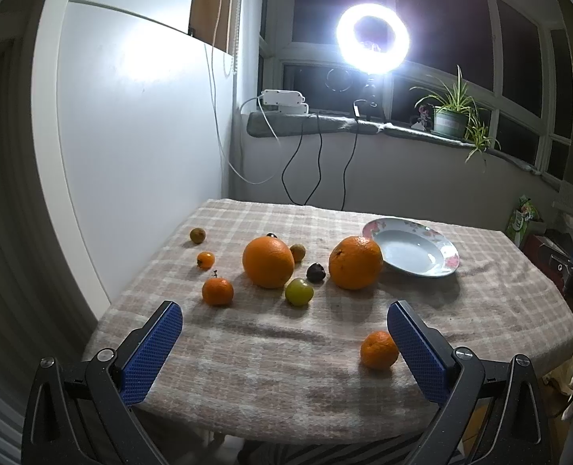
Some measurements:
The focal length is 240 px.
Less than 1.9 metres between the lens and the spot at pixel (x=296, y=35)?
yes

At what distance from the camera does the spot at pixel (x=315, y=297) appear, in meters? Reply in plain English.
Maybe 0.301 metres.

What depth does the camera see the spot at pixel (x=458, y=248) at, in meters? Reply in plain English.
That's 0.416 metres.

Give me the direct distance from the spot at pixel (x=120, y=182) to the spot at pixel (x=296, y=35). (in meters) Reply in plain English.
Around 1.436 metres, point to point.

